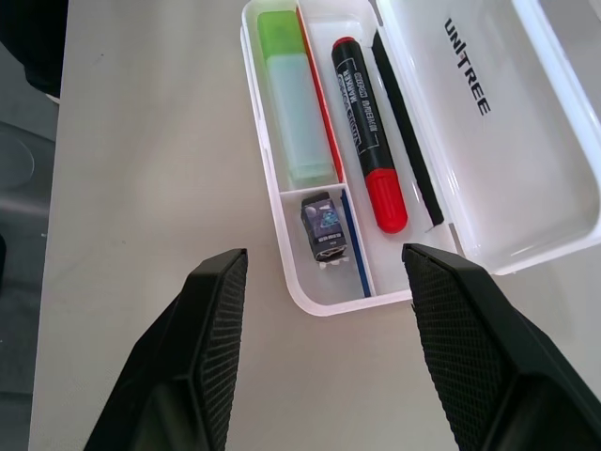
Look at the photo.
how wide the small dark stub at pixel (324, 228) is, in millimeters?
Close to 17 millimeters.

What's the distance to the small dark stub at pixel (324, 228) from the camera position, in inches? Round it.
I'd estimate 8 inches.

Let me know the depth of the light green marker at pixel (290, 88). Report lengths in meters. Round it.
Looks like 0.23 meters.

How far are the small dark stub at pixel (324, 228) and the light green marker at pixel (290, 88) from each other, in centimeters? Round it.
Somewhere around 9 centimeters.

